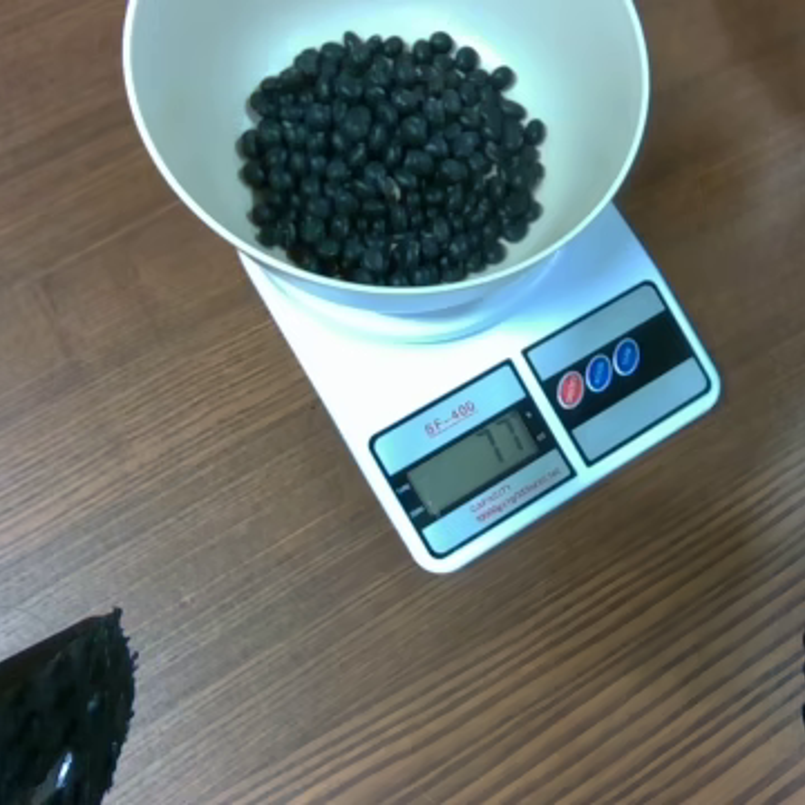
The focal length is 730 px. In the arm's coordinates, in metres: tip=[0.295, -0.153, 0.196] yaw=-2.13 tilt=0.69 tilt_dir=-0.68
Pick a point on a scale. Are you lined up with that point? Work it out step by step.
Scale: pixel (495, 401)
Going straight down, the gripper lands at: (431, 603)
Gap right in the picture ≈ 0.024 m
Gap up in the picture ≈ 0.081 m
Picture right, in the arm's axes = (cos(yaw), sin(yaw)) = (cos(-2.13), sin(-2.13)) = (-0.531, -0.848)
Picture up, in the arm's axes = (-sin(yaw), cos(yaw)) = (0.848, -0.531)
Move = gap right × picture right + gap up × picture up = 0.024 × (-0.531, -0.848) + 0.081 × (0.848, -0.531) = (0.056, -0.063) m
New position = tip + move = (0.295, -0.153) + (0.056, -0.063) = (0.351, -0.216) m
Length of the move = √(0.056² + (-0.063)²) = 0.084 m
Lined up (within 0.02 m)? 0.084 ≥ 0.02, so no
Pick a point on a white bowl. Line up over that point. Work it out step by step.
White bowl: pixel (206, 45)
Going straight down, the gripper lands at: (431, 603)
Gap right in the picture ≈ -0.087 m
Gap up in the picture ≈ 0.196 m
Picture right, in the arm's axes = (cos(yaw), sin(yaw)) = (cos(-2.13), sin(-2.13)) = (-0.531, -0.848)
Picture up, in the arm's axes = (-sin(yaw), cos(yaw)) = (0.848, -0.531)
Move = gap right × picture right + gap up × picture up = -0.087 × (-0.531, -0.848) + 0.196 × (0.848, -0.531) = (0.212, -0.030) m
New position = tip + move = (0.295, -0.153) + (0.212, -0.030) = (0.507, -0.183) m
Length of the move = √(0.212² + (-0.030)²) = 0.214 m
Lined up before the move (within 0.02 m)? 0.214 ≥ 0.02, so no
